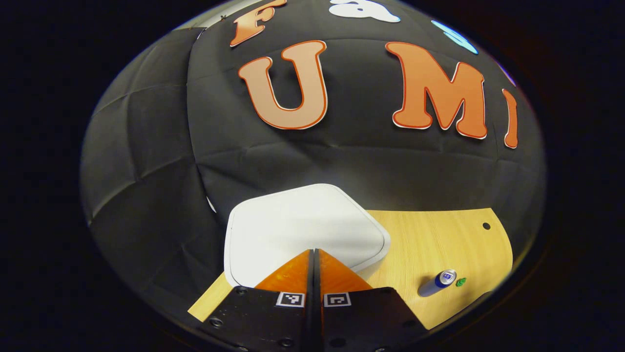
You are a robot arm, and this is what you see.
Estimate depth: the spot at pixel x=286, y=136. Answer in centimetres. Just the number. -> 53
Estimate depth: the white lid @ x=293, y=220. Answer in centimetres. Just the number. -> 23
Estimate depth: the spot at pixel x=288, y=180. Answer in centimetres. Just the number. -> 65
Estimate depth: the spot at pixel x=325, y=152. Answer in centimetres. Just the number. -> 52
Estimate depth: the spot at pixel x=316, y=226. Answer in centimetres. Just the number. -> 22
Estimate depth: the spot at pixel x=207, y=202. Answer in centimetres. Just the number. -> 65
